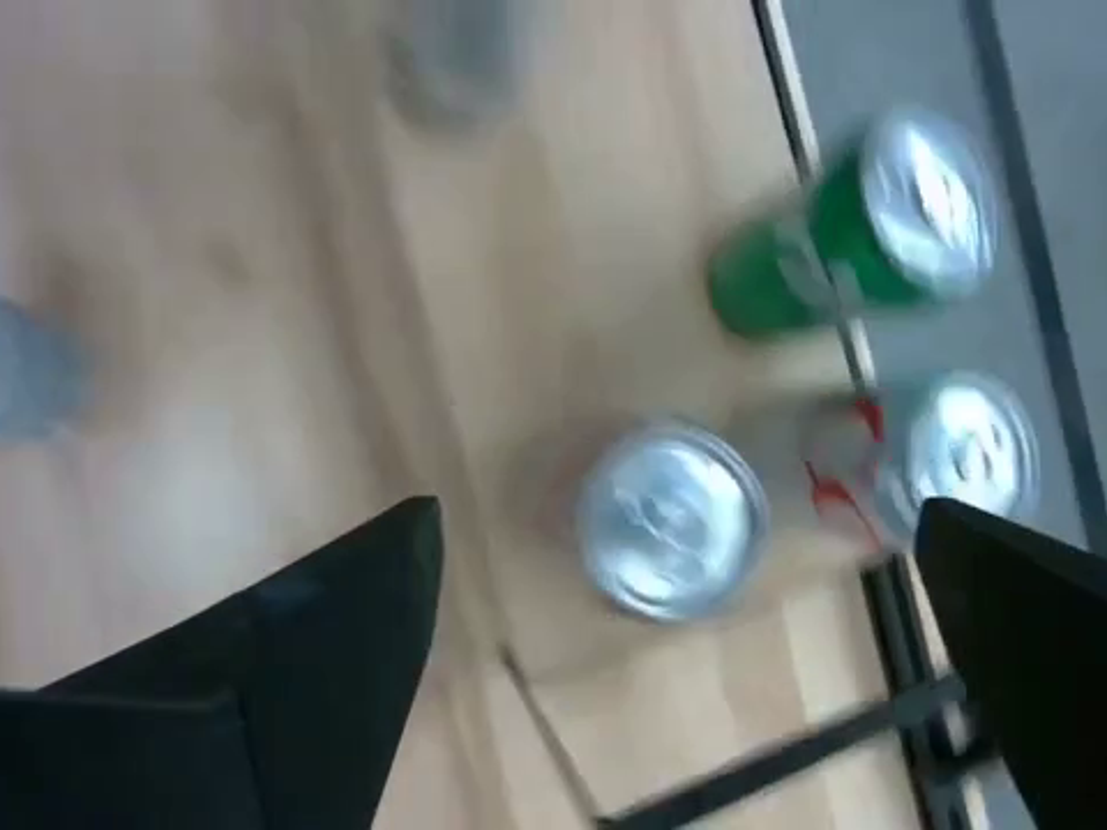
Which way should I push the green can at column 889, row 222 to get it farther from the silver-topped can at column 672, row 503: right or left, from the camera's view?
Right
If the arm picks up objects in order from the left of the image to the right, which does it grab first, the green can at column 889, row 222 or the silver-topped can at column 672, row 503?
The silver-topped can
